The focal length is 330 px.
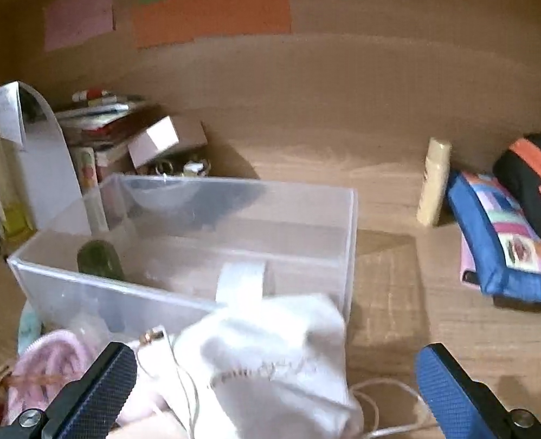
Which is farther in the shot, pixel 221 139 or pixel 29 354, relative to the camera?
pixel 221 139

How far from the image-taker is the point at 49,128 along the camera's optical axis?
31.3cm

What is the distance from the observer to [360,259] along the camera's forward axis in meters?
0.318

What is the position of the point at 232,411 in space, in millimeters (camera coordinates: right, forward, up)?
(-16, 119, -77)

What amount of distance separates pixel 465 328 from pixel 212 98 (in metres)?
0.374

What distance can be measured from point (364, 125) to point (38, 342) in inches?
15.49

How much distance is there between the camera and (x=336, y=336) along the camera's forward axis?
0.146 meters

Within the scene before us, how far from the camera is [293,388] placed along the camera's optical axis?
12.9cm

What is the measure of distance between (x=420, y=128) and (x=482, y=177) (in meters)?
0.092

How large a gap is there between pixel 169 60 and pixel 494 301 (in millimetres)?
456

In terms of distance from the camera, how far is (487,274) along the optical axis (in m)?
0.217

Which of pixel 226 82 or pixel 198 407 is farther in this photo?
pixel 226 82

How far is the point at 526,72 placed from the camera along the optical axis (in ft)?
0.914

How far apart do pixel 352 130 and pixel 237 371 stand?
32.3cm

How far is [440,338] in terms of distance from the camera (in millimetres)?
224

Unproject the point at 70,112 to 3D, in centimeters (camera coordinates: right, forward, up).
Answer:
(-26.0, 36.7, 14.7)

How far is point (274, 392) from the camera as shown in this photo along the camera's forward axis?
0.126m

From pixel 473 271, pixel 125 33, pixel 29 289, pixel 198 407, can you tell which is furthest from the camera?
pixel 125 33

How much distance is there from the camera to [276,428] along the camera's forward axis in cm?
11.8

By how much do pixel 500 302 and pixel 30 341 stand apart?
0.420m

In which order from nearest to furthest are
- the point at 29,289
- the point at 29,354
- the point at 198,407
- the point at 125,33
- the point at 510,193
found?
1. the point at 198,407
2. the point at 29,354
3. the point at 29,289
4. the point at 510,193
5. the point at 125,33

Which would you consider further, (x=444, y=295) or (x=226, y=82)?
(x=226, y=82)

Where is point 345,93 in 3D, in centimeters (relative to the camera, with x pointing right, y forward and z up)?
(8.5, 36.2, 14.7)
